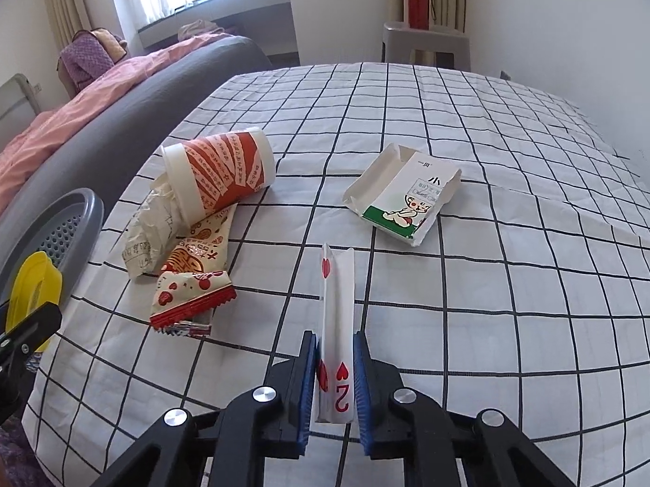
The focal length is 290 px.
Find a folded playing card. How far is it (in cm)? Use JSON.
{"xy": [337, 310], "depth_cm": 12.9}
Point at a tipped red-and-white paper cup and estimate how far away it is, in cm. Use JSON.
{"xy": [220, 174], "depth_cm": 18.7}
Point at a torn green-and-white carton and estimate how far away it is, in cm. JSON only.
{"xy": [404, 197], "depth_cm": 18.2}
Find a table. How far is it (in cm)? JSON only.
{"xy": [522, 282], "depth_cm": 16.4}
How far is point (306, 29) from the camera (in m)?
1.419
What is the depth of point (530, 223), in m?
0.192
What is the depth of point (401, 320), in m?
0.159
